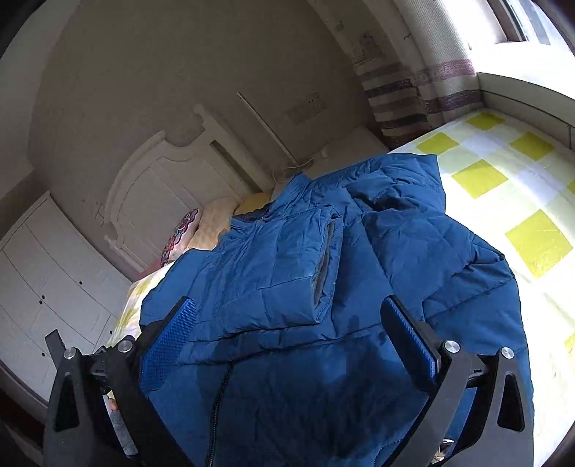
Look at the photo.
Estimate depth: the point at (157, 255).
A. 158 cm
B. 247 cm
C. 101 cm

A

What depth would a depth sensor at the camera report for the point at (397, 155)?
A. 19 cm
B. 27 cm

B

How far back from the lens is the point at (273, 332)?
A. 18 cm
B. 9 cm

A

